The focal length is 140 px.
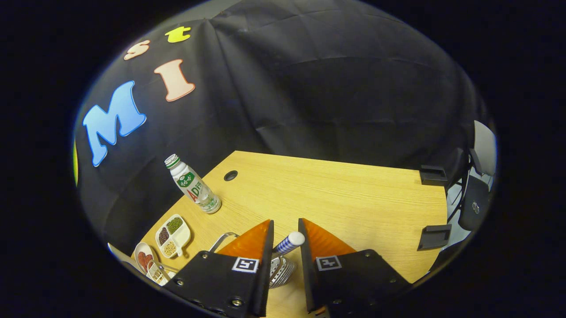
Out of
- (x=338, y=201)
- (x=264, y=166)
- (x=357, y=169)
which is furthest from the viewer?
(x=264, y=166)

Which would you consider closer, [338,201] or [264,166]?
[338,201]

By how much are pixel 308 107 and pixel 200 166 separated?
0.621 meters

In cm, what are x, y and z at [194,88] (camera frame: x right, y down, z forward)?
(-48.0, -45.3, 54.0)

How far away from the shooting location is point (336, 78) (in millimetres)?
464

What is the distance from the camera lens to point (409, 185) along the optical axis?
0.225 meters

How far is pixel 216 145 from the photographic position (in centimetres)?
70.2

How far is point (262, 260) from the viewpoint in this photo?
0.072 metres

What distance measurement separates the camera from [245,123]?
809 mm

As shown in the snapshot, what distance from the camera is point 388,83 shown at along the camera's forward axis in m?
0.359

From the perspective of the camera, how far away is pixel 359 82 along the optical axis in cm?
43.0

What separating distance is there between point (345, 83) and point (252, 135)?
0.621 m

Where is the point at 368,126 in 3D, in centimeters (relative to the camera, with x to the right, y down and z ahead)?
(35.8, -19.2, 54.4)

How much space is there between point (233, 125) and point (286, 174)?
563 mm

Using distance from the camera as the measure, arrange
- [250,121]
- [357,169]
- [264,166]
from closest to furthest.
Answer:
[357,169] < [264,166] < [250,121]

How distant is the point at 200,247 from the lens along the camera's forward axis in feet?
0.777

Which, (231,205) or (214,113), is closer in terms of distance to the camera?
(231,205)

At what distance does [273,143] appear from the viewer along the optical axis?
2.814 ft

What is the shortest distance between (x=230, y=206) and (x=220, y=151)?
1.580 ft

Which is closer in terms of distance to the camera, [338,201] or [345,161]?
[338,201]

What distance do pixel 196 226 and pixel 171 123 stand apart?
53.4cm

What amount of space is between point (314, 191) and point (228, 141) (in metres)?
0.629

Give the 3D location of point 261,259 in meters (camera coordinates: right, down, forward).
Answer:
(-0.016, 0.069, 0.072)
